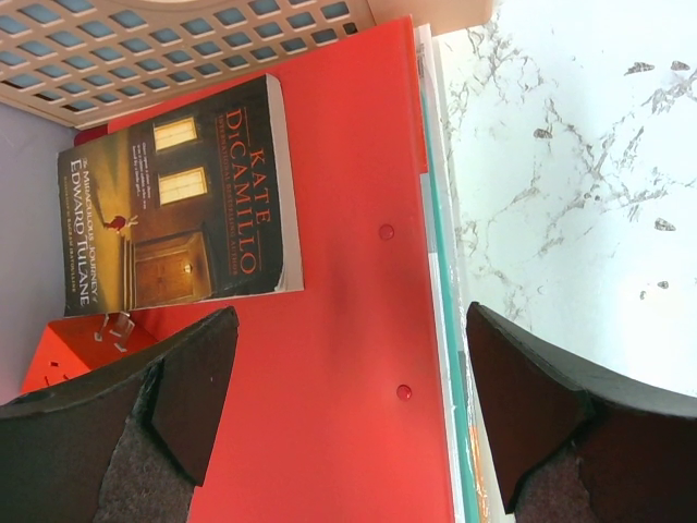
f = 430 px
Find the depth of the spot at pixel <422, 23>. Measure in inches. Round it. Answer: Approximately 10 inches.
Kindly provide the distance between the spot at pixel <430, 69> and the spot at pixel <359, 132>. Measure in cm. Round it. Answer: Looks like 5 centimetres.
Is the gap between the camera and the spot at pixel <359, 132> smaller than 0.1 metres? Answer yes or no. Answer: no
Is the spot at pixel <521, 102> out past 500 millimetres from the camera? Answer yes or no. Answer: no
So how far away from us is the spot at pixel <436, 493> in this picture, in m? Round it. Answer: Around 0.22 metres.
